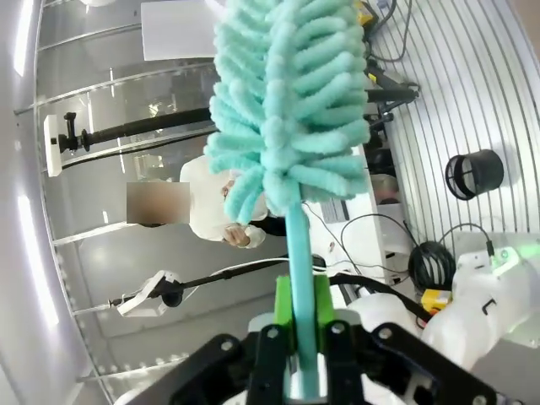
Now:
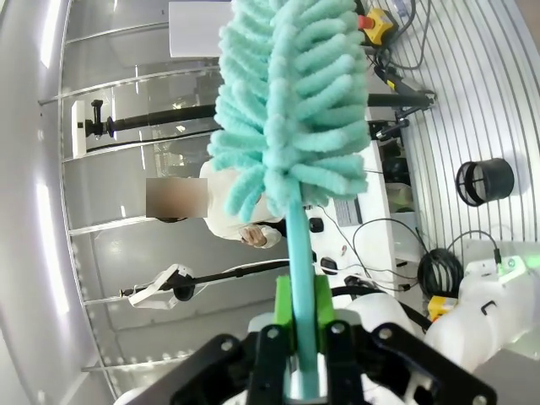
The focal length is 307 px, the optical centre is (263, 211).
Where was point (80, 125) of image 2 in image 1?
[54, 141]
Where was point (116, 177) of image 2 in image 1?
[96, 184]
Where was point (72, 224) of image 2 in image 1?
[56, 234]
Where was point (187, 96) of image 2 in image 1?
[163, 96]
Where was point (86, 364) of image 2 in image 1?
[80, 374]
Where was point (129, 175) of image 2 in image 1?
[109, 181]
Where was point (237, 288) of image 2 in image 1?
[226, 290]
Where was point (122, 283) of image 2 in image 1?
[110, 292]
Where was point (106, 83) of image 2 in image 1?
[81, 88]
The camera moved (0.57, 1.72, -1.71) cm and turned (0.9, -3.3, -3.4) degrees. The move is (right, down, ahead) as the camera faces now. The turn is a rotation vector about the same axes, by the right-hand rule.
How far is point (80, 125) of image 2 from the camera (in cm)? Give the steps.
Same point in image 1: (54, 141)
Lens distortion: too large to triangulate
Estimated depth: about 36.5 cm
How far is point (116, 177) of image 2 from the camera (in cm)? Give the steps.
Same point in image 1: (96, 184)
Lens distortion: too large to triangulate
Estimated depth: about 246.0 cm
